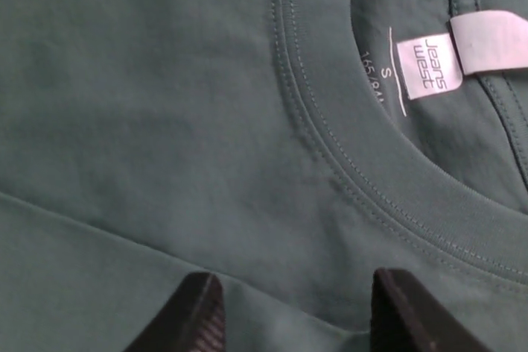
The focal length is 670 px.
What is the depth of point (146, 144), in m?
0.222
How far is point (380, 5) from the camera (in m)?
0.233
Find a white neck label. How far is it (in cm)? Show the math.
Location: (432, 66)
Edge pixels: (423, 36), (436, 93)
Span in pixels = √((436 − 423)² + (93 − 36)²) = 58 px
Physical span ≈ 2.0 cm
Distance = focal length × physical span ÷ span in pixels = 670 × 2.0 ÷ 58 = 23.1 cm
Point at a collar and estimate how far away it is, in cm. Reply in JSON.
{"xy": [382, 192], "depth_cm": 22.5}
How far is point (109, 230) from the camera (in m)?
0.218
